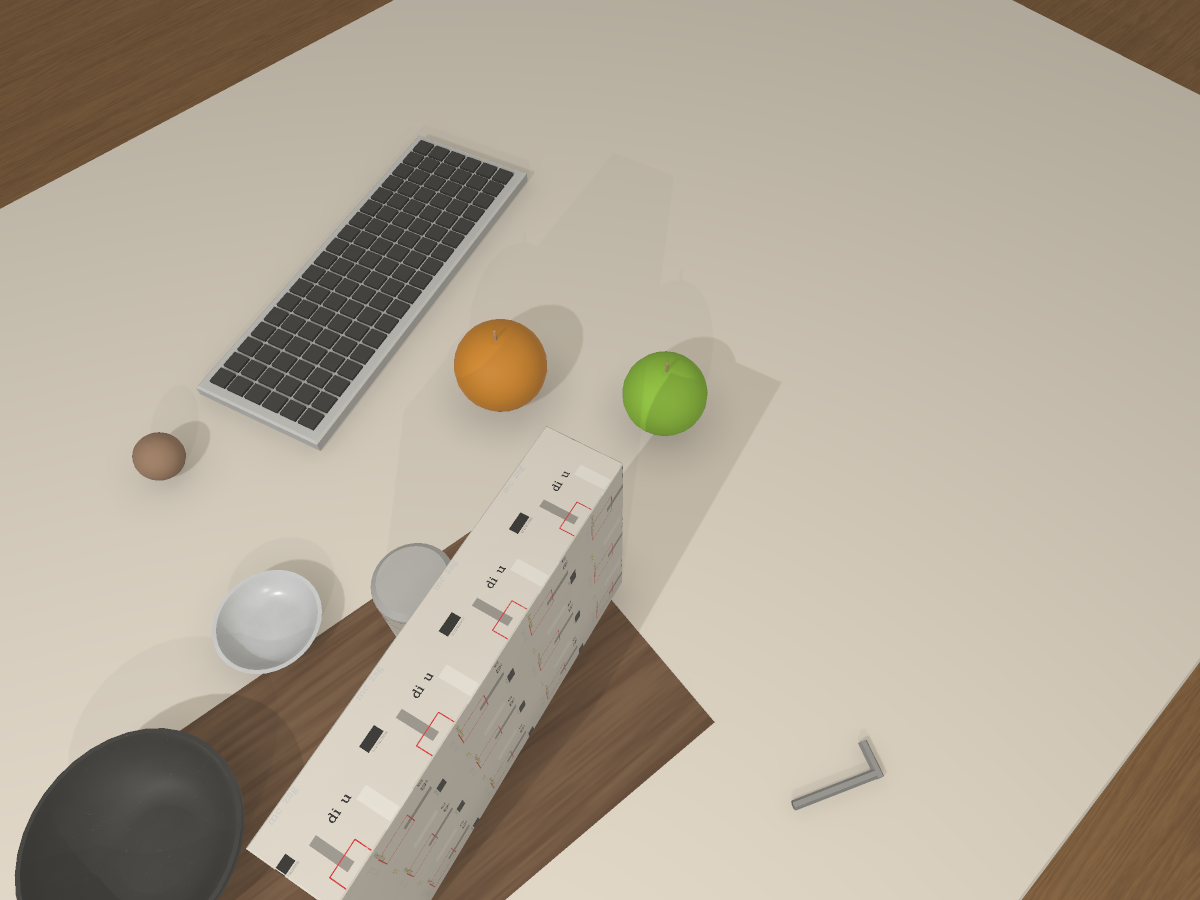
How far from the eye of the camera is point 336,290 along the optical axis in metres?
0.828

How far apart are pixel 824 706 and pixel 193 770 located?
1.457ft

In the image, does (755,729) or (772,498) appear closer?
(755,729)

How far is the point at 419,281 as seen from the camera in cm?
83.2

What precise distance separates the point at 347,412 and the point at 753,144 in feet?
1.660

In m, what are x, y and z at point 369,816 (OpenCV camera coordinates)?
(-0.112, 0.178, 0.435)

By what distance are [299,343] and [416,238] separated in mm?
155

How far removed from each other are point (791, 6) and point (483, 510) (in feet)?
2.416

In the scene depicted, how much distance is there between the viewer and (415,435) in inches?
30.19

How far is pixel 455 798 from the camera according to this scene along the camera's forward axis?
1.723ft

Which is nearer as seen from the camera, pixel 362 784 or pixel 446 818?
pixel 362 784

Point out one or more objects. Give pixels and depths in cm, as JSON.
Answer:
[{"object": "bowl", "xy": [266, 622], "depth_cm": 68.0}, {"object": "hex key", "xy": [843, 784], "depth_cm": 61.2}]

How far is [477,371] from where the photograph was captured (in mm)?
723

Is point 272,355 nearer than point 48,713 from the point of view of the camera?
No

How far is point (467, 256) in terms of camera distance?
86.2 cm

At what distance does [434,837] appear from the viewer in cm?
52.1

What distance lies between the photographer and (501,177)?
0.899 m

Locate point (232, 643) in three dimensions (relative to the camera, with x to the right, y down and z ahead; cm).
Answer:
(-27.4, 14.4, 66.6)
